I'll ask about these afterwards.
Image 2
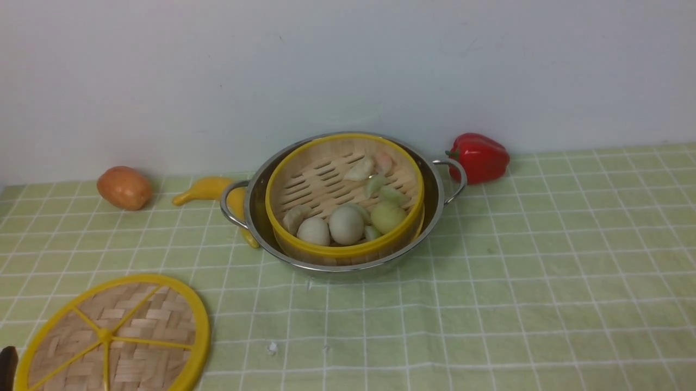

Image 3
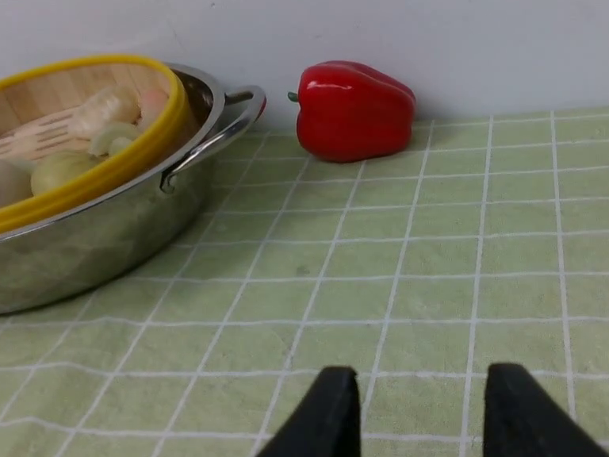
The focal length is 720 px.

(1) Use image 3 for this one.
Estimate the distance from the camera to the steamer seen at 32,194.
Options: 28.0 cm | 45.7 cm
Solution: 45.7 cm
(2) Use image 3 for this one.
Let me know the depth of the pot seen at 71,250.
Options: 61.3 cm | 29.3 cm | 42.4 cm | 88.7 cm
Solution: 42.4 cm
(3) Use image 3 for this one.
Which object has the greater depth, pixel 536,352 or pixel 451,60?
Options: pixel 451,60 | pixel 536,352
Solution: pixel 451,60
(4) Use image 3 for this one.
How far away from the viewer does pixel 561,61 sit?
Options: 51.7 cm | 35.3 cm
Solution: 51.7 cm
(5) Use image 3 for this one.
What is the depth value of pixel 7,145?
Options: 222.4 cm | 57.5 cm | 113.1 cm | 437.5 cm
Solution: 57.5 cm
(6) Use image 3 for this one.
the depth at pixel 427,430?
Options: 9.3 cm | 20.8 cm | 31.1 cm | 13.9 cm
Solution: 31.1 cm
